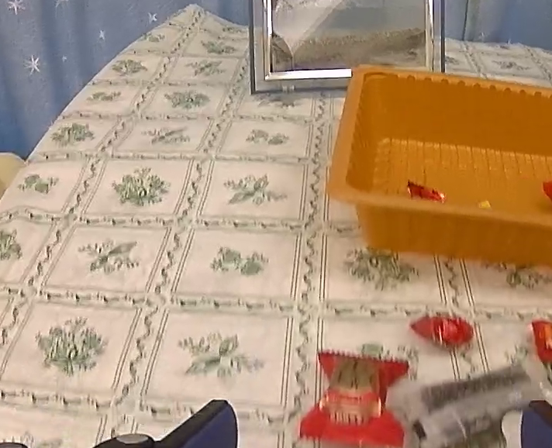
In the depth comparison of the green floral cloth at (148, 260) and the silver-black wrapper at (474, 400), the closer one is the silver-black wrapper.
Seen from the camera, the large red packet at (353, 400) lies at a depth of twenty-seven centimetres.
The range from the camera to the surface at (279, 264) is forty-one centimetres.
